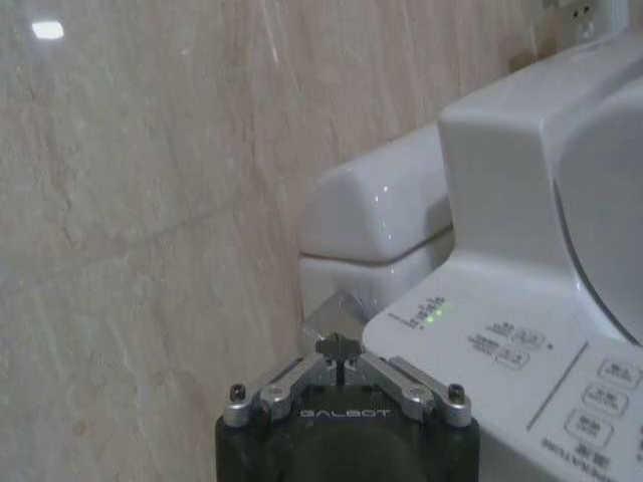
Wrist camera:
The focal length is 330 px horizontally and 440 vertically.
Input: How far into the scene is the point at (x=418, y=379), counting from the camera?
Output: 0.134 m
